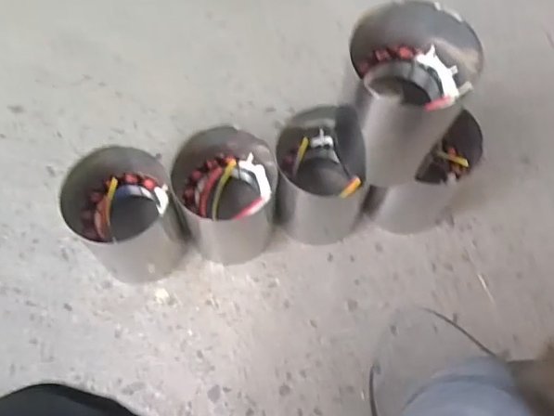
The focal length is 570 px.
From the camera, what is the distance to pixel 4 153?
2.697 ft

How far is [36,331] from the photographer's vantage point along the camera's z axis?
2.382ft

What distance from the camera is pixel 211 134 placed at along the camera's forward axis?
0.671 m

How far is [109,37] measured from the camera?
2.981 feet

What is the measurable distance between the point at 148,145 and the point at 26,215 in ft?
0.635

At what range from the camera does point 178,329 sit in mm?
733

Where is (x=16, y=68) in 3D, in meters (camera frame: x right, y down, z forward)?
(-0.400, -0.214, 0.880)

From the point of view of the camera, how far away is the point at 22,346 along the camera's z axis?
0.721 metres

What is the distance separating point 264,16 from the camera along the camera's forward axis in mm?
928

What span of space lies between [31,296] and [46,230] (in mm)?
91

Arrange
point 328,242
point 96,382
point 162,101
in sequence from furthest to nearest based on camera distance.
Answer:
1. point 162,101
2. point 328,242
3. point 96,382

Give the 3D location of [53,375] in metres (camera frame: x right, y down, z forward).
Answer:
(-0.276, 0.207, 0.709)

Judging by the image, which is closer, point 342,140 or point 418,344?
point 342,140

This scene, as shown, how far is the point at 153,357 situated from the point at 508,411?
1.588 feet

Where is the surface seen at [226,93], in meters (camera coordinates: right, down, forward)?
(-0.076, -0.174, 0.873)

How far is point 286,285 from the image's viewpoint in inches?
29.87

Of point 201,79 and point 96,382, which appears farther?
point 201,79

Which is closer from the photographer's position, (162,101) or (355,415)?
(355,415)

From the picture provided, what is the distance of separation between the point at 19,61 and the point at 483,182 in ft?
2.350

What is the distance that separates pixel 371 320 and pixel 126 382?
1.036 ft

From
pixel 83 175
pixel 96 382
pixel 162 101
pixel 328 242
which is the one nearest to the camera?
pixel 83 175

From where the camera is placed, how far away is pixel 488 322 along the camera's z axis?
0.752m

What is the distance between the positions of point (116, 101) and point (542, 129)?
0.635 metres
